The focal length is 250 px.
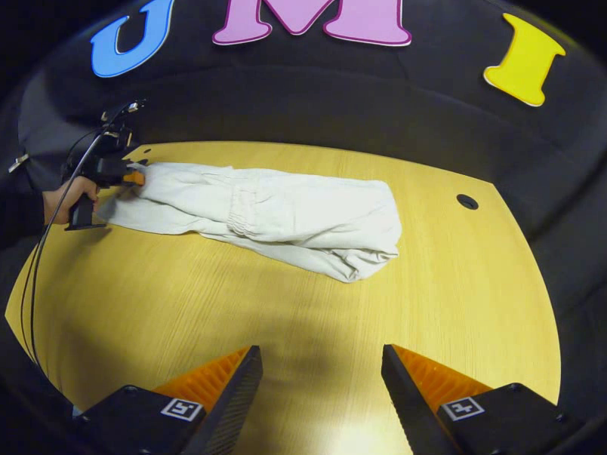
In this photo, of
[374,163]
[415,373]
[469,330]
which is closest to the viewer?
[415,373]

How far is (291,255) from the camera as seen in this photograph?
1.140 ft

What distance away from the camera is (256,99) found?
478 millimetres

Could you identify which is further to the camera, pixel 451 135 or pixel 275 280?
pixel 451 135

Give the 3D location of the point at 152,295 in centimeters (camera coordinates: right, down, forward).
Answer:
(-22.2, 10.5, 29.1)

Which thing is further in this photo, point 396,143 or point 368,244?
point 396,143

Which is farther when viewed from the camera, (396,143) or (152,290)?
(396,143)

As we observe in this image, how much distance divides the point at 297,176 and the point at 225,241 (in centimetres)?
19.3

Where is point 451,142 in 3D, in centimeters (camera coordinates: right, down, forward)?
(33.3, -23.4, 45.4)

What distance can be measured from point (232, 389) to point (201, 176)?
0.46 metres

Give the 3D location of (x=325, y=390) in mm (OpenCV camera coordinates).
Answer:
(20, 201, 207)

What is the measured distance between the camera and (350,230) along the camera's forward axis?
13.72 inches

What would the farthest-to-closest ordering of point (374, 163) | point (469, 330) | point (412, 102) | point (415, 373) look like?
point (374, 163), point (412, 102), point (469, 330), point (415, 373)

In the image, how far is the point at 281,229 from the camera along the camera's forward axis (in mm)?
353

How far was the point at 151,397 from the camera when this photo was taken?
0.06m

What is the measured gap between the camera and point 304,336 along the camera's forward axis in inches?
10.21

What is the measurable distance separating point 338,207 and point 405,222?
5.02 inches

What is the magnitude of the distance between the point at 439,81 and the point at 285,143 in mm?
407

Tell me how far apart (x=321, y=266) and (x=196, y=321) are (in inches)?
7.53

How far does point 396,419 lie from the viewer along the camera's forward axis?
0.17m

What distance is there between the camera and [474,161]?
0.47 meters

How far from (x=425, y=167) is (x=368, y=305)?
0.44m

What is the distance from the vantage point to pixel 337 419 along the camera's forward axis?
179mm
